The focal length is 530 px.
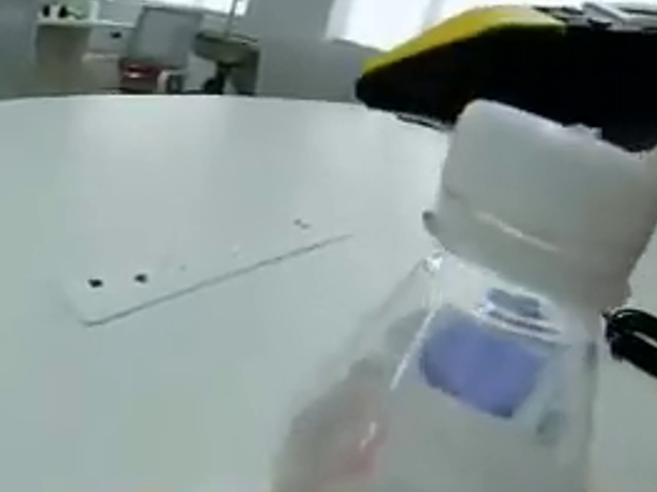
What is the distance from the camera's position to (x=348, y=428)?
0.240ft

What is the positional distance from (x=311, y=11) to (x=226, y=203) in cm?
269.4

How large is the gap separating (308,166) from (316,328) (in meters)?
0.42

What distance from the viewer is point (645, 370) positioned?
0.39 meters

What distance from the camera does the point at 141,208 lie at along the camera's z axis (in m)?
0.46

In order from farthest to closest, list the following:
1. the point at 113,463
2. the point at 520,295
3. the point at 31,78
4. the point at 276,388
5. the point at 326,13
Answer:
the point at 326,13 → the point at 31,78 → the point at 276,388 → the point at 113,463 → the point at 520,295

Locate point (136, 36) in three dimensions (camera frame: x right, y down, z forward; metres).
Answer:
(-1.177, -1.232, 2.814)

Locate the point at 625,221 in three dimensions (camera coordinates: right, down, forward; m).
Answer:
(0.036, -0.003, 0.057)

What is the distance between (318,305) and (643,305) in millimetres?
416

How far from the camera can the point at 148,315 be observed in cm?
31.2

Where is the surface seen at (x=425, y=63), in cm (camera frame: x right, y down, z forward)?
(2.1, -4.2, 11.5)

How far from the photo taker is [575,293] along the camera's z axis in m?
0.06

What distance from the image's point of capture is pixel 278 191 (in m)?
0.60

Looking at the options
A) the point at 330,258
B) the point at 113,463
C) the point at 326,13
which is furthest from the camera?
the point at 326,13

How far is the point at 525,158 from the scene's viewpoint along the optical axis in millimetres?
58

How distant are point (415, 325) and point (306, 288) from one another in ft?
1.07

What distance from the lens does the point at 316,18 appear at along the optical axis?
112.59 inches

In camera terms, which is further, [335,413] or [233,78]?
[233,78]

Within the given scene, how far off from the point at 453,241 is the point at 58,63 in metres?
3.39

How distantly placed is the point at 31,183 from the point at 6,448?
332mm

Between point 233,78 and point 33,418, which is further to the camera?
point 233,78

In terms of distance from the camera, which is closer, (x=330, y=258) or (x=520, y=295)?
(x=520, y=295)

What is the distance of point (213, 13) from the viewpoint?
3280 millimetres
